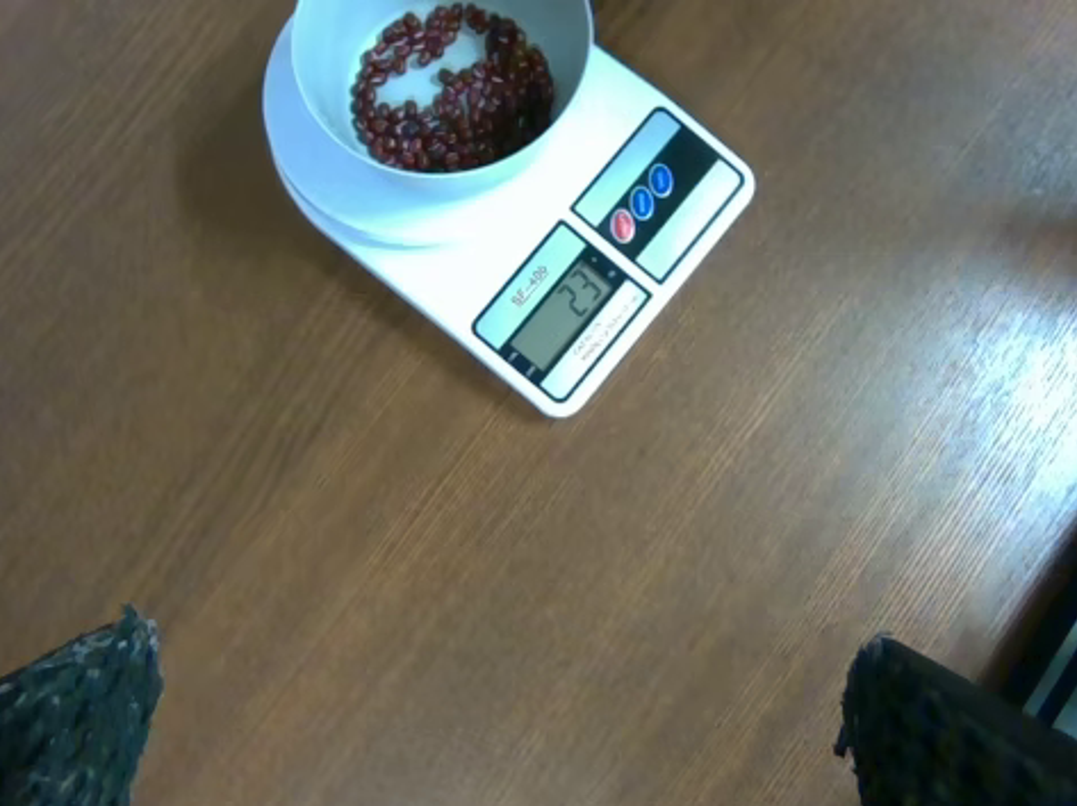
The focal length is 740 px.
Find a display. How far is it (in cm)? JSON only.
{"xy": [574, 299], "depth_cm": 34.2}
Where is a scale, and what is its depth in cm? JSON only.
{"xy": [540, 262], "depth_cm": 34.2}
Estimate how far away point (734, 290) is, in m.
0.359
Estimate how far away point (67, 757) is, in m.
0.077
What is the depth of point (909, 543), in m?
0.339
